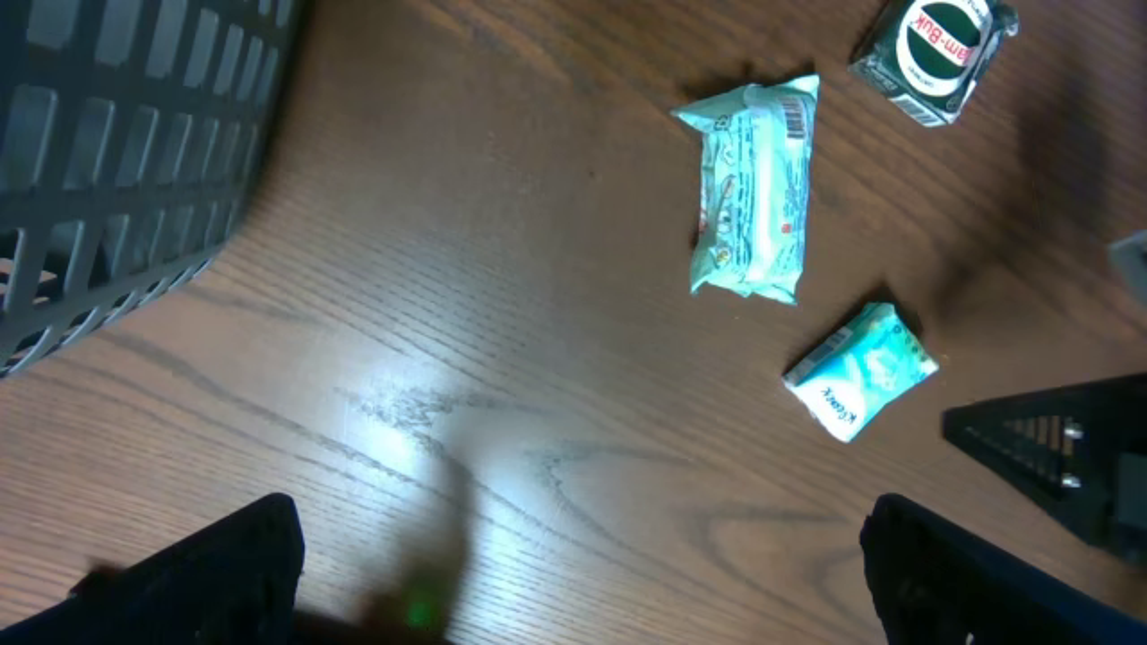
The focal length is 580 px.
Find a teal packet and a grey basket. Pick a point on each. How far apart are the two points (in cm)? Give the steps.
Teal packet: pixel (755, 122), depth ≈ 29.9 cm
Grey basket: pixel (140, 79), depth ≈ 16.9 cm
Gap across the image ≈ 22.2 cm
Depth gap = 29.9 − 16.9 = 13.0 cm
Total distance = √(gap across the image² + depth gap²) = √(22.2² + 13.0²) = 25.7 cm
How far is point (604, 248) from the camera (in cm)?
34.3
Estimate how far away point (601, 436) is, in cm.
37.0
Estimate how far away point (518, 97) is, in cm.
32.1
